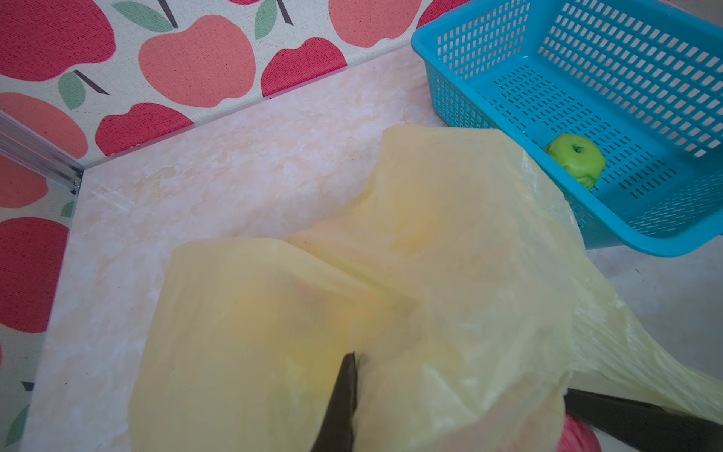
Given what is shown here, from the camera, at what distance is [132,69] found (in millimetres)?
424

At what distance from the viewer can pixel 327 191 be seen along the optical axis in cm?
38.3

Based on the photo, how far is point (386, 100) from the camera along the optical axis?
44.8cm

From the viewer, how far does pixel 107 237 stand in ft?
1.330

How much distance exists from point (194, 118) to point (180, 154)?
0.099m

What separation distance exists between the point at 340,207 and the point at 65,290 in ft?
1.385

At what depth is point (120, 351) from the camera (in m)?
0.322

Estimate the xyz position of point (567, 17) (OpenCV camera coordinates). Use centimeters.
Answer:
(31.0, -27.9, 37.0)

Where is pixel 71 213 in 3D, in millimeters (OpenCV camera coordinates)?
(-561, -14, 499)

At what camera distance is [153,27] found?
393 mm

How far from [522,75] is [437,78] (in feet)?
0.644

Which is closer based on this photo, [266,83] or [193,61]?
[193,61]

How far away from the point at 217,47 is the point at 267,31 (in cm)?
9.1

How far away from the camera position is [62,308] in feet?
1.184

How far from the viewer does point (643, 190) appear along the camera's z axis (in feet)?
1.023

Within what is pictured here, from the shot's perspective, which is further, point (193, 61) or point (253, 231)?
point (193, 61)

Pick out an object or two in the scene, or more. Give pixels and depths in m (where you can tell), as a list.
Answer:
- green fruit [575, 161]: 0.269 m
- teal perforated basket [450, 93]

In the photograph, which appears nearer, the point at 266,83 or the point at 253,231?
the point at 253,231
